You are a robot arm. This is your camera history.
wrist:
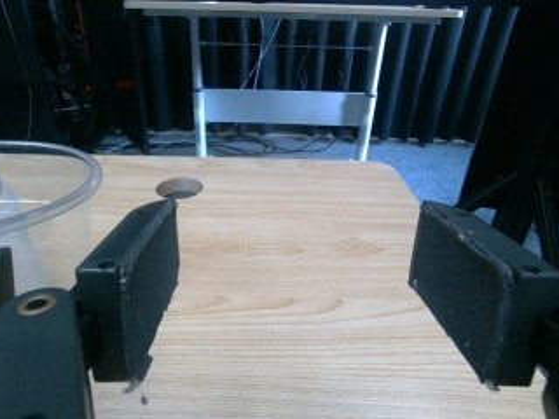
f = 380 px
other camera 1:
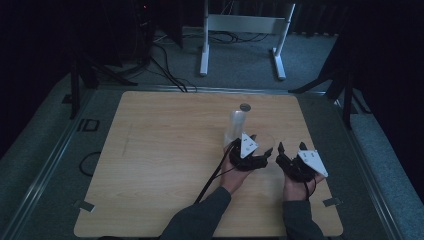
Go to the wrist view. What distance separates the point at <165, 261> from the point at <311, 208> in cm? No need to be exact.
Just about 29 cm.
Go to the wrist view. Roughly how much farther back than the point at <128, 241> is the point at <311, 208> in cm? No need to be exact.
The point at <311, 208> sits 30 cm further back.
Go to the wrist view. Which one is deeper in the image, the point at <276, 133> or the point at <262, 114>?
The point at <276, 133>, by depth.
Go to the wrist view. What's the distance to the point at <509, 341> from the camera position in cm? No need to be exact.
7 cm from the camera.
